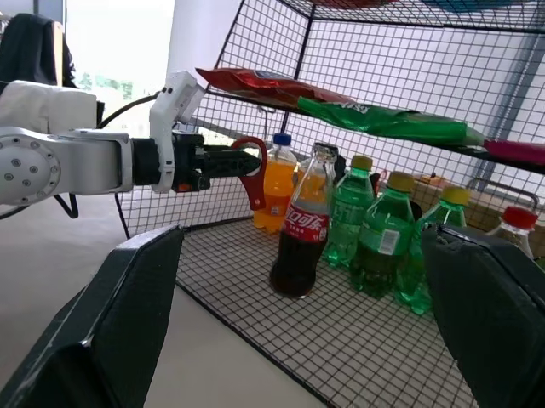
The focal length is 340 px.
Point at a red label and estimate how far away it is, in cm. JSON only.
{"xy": [307, 227], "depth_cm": 35.7}
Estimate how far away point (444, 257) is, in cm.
8.4
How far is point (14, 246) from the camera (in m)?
0.374
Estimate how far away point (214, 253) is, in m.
0.448
